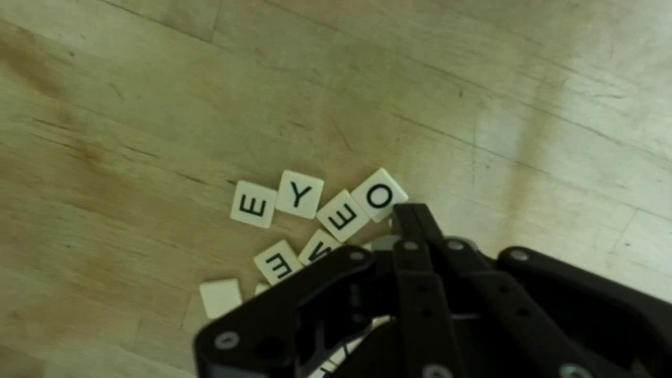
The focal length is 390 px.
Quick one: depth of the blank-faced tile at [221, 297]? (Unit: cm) 18.8 cm
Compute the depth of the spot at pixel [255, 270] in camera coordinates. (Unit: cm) 18.8 cm
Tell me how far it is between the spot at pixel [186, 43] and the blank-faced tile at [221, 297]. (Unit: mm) 118 mm
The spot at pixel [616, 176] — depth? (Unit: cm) 16.7 cm
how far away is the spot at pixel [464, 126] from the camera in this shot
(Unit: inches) 6.5 in
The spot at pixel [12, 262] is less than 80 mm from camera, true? No
